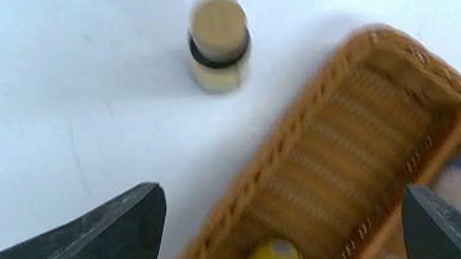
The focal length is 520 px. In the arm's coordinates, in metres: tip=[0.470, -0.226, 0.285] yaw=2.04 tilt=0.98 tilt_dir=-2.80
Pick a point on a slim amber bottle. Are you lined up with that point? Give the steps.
Slim amber bottle: pixel (218, 41)
Going straight down, the gripper lands at: (239, 185)
Offset right in the picture ≈ -0.017 m
Offset up in the picture ≈ 0.074 m
Picture right, in the arm's axes = (cos(yaw), sin(yaw)) = (cos(2.04), sin(2.04)) = (-0.452, 0.892)
Picture up, in the arm's axes = (-sin(yaw), cos(yaw)) = (-0.892, -0.452)
Move = offset right · picture right + offset up · picture up = -0.017 · (-0.452, 0.892) + 0.074 · (-0.892, -0.452) = (-0.058, -0.049) m
Goal = tip + move = (0.470, -0.226) + (-0.058, -0.049) = (0.412, -0.275) m
Distance to move = √((-0.058)² + (-0.049)²) = 0.076 m
Lined up (within 0.02 m)? 0.076 ≥ 0.02, so no
